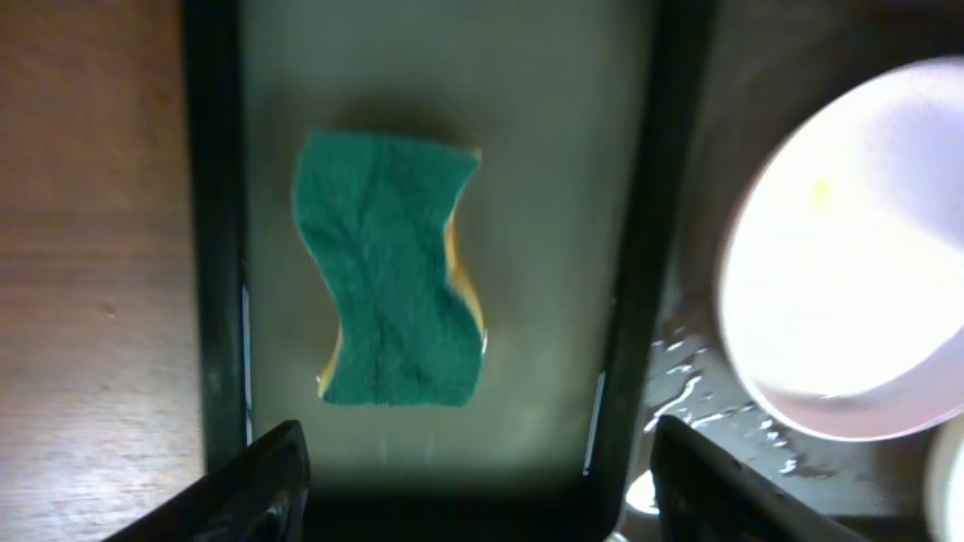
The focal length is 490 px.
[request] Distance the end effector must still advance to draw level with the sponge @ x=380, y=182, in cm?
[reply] 11.8 centimeters
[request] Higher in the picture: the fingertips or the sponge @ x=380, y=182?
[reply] The sponge @ x=380, y=182
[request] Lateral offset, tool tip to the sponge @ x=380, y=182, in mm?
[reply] Left: 40 millimeters
